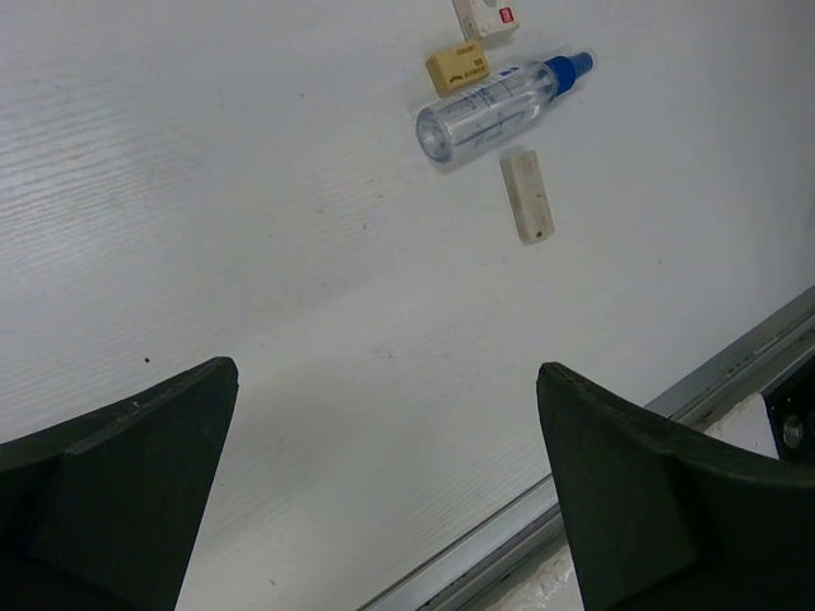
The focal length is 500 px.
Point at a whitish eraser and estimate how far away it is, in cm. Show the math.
Location: (522, 171)
Edges: (517, 155), (539, 241)
Size in the image = √((539 - 517)² + (241 - 155)²) = 89 px
True size ≈ 5.4 cm
Depth = focal length · true size / size in the image = 500 · 5.4 / 89 = 30.3 cm
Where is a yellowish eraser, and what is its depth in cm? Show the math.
Location: (456, 66)
Edges: (450, 48), (466, 84)
Size in the image = √((466 - 450)² + (84 - 48)²) = 39 px
True size ≈ 2.2 cm
Depth = focal length · true size / size in the image = 500 · 2.2 / 39 = 28.2 cm
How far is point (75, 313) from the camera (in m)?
0.22
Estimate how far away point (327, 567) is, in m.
0.27
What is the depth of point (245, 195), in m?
0.25
